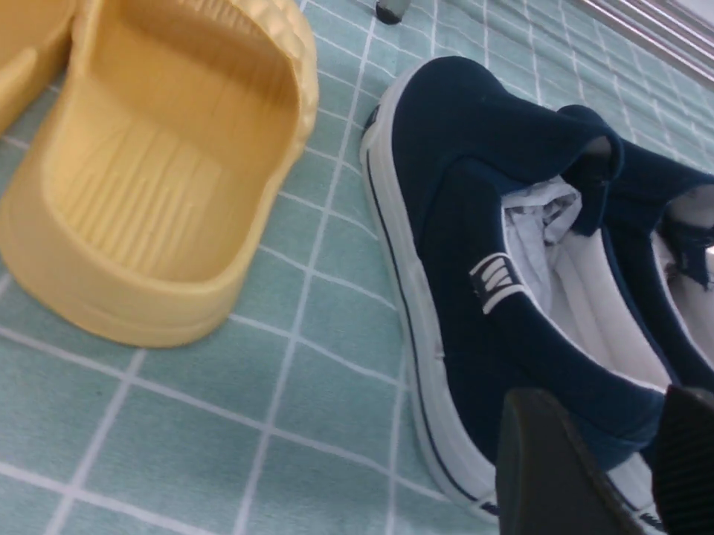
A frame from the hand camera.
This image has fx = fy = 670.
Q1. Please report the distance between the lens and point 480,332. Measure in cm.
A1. approx. 22cm

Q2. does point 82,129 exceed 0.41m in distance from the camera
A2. no

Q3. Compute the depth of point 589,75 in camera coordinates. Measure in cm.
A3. approx. 60cm

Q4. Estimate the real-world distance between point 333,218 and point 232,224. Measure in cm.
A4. approx. 7cm

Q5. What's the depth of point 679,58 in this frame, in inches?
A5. approx. 26in

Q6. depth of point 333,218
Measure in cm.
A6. approx. 31cm

